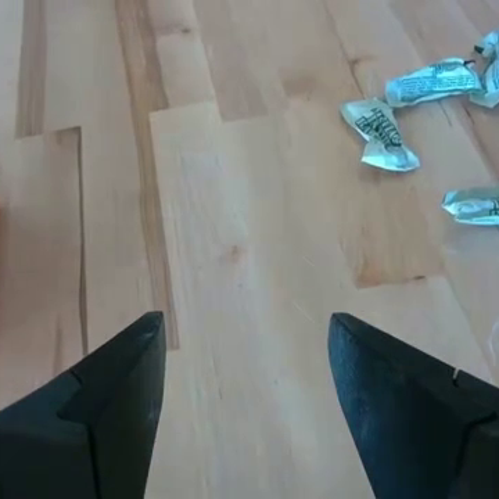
Compared with the jaws, the whitish printed wrapper at (368, 117) is off to the right.
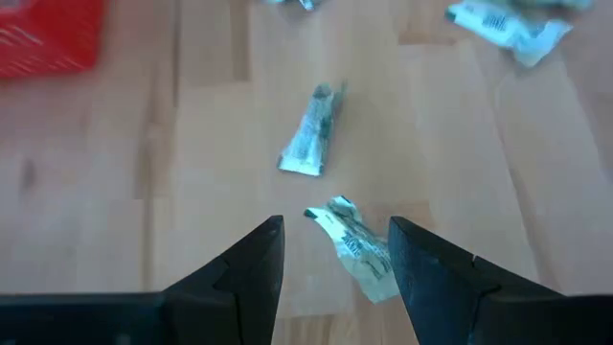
Compared with the jaws, the red basket at (50, 28) is off to the left.
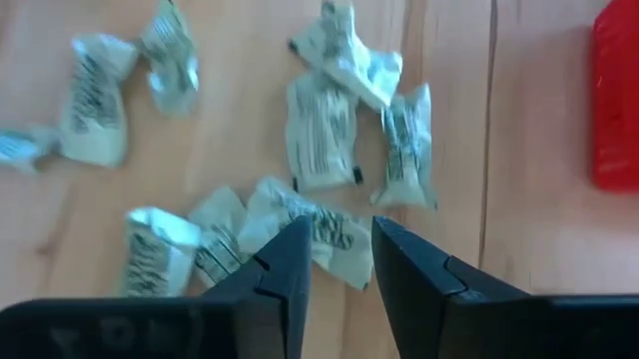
Compared with the jaws, the red basket at (615, 31) is off to the right.
